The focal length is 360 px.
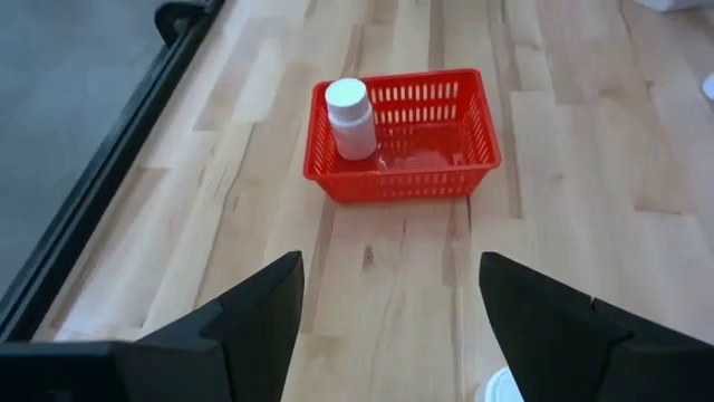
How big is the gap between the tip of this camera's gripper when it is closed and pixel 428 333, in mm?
182

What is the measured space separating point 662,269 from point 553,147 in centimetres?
13.3

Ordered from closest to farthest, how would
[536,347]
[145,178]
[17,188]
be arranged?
[536,347]
[145,178]
[17,188]

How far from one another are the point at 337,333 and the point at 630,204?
0.27 m

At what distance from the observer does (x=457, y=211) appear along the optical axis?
0.32m

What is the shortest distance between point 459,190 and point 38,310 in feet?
1.24

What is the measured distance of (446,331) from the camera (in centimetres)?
26.9

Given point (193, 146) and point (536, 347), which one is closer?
point (536, 347)

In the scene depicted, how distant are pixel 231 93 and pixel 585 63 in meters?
0.41

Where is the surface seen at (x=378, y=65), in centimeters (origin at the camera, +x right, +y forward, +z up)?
(2.2, 43.8, 16.9)

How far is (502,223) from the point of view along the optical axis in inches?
12.14

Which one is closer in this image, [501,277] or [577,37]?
[501,277]

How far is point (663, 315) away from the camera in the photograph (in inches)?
10.06

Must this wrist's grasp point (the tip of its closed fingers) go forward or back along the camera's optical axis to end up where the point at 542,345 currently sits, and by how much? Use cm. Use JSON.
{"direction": "back", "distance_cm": 3.4}

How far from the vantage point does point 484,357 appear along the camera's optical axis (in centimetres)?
25.6

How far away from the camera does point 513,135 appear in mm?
357

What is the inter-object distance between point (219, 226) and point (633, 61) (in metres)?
0.47

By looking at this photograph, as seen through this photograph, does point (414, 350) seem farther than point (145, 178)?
No

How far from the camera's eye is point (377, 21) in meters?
0.49

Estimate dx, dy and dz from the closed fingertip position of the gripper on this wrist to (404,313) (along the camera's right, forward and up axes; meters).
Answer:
(0.024, 0.170, -0.065)

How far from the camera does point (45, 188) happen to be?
1.38 m

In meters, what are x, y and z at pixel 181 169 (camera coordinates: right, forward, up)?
(-0.193, 0.388, 0.038)

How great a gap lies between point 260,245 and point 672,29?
510 mm

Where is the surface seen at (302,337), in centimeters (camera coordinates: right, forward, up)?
(-4.5, 27.9, -10.3)

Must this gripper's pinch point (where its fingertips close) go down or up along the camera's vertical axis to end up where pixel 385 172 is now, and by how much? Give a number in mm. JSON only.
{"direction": "up", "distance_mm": 44}

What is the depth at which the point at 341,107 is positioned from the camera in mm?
300

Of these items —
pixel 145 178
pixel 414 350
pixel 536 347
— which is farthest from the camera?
pixel 145 178
